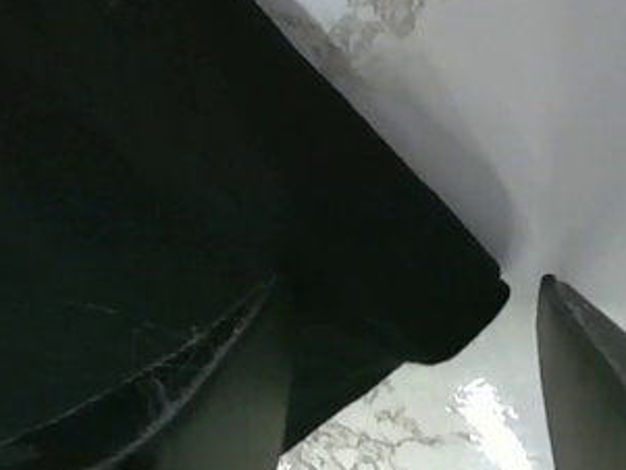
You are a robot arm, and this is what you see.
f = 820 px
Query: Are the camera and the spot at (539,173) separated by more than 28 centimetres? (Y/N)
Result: N
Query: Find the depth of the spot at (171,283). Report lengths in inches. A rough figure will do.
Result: About 6 inches
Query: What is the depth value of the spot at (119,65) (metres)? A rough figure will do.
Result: About 0.14 metres
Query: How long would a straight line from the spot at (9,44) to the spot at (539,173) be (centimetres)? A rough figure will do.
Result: About 9 centimetres
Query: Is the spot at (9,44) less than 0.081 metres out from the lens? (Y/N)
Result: N
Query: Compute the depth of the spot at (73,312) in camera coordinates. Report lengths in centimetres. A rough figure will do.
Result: About 17 centimetres
